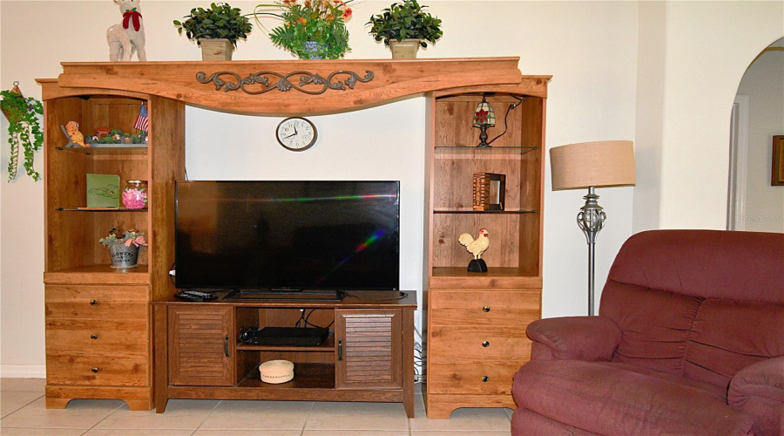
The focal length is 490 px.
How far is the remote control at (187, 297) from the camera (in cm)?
273.3
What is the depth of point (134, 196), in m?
2.902
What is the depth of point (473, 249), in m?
2.846
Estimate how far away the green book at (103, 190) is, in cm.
297.1
